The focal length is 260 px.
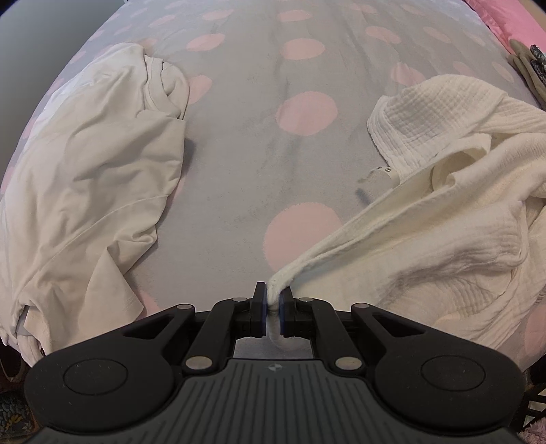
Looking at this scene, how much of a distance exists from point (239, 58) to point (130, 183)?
25.4 cm

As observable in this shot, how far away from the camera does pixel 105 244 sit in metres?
0.232

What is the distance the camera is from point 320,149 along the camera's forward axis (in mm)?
258

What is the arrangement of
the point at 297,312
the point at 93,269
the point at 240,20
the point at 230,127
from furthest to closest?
the point at 240,20 → the point at 230,127 → the point at 93,269 → the point at 297,312

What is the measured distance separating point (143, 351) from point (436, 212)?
0.632ft

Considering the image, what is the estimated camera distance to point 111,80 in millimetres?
306

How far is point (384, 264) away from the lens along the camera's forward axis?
162mm

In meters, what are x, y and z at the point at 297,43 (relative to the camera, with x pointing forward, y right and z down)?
(0.338, 0.038, -0.301)

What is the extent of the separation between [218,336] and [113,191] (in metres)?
0.240

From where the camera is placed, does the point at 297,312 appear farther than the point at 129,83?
No

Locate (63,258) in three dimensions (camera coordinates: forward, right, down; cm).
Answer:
(19.4, -21.3, 2.9)

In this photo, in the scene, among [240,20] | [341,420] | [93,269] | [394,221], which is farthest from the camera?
[240,20]

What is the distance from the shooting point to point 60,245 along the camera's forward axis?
0.649 feet

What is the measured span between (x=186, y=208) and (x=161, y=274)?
72 mm

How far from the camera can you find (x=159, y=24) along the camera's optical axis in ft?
1.469

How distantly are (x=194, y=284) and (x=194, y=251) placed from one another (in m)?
0.032

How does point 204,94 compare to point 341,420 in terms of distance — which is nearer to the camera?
point 341,420

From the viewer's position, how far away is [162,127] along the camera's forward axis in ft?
0.801

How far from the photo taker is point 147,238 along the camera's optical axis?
0.239 meters

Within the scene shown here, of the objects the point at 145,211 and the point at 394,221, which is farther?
the point at 145,211

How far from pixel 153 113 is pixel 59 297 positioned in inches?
9.13

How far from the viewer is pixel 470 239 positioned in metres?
0.147

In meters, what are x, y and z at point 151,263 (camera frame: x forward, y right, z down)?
(0.238, -0.125, 0.035)
